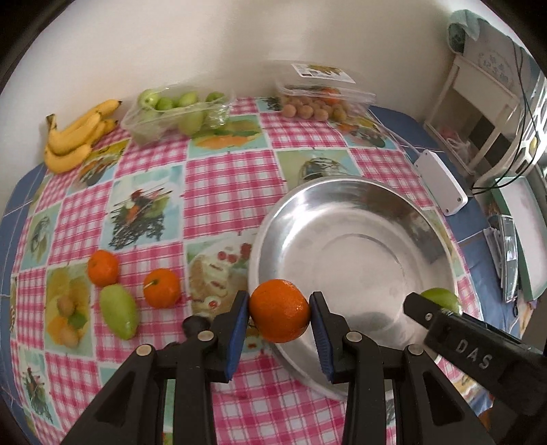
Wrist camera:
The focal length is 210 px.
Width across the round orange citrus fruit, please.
3 centimetres
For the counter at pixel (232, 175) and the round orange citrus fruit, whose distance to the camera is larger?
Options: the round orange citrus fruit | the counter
the counter
